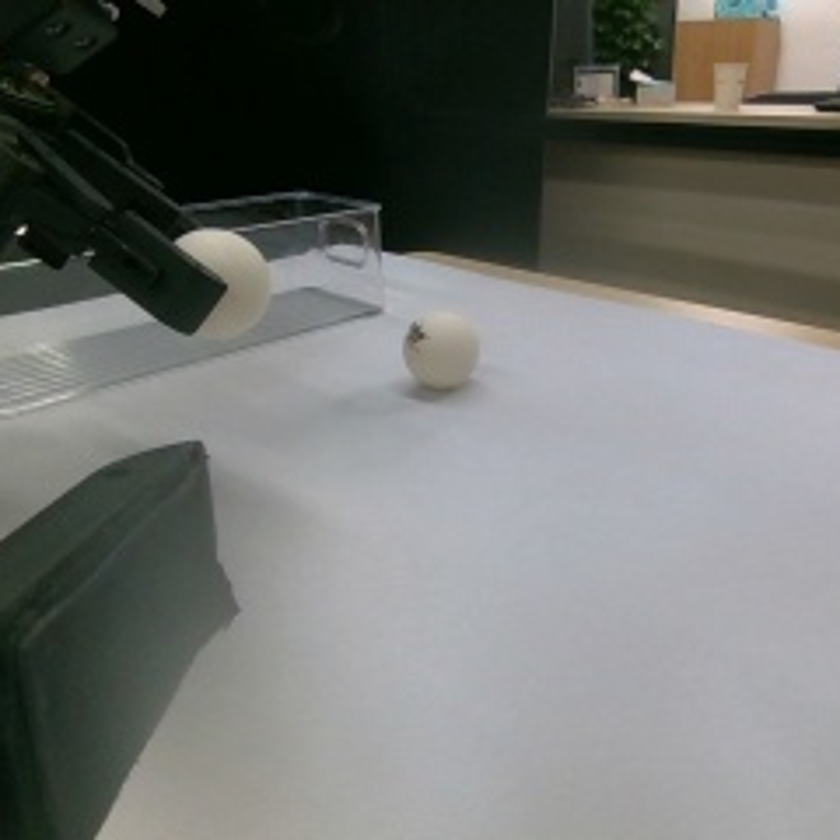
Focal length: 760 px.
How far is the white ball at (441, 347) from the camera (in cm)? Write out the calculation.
Physical span ≈ 3.7 cm
Opposite edges: (441, 313), (441, 386)
Span in the image = 386 - 313 = 73 px
Depth = focal length × physical span / span in the image = 760 × 3.7 / 73 = 38.5 cm
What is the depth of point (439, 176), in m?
1.202
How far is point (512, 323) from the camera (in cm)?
49.7
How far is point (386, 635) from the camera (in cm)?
22.4
